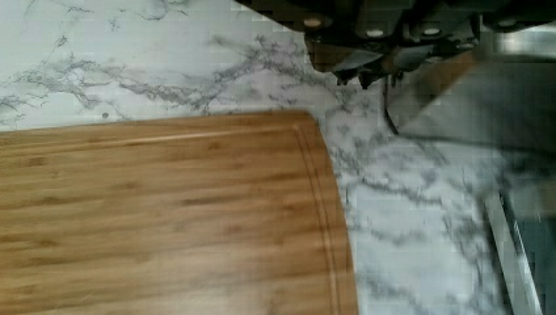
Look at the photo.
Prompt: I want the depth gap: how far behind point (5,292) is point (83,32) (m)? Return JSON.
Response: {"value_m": 0.091}

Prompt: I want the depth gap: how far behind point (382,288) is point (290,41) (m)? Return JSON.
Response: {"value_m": 0.063}

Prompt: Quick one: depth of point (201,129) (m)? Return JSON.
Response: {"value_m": 0.394}

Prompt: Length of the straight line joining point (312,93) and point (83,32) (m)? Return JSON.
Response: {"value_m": 0.251}

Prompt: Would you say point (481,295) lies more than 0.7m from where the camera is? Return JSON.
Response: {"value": false}

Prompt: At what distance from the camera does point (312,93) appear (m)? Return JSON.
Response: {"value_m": 0.439}

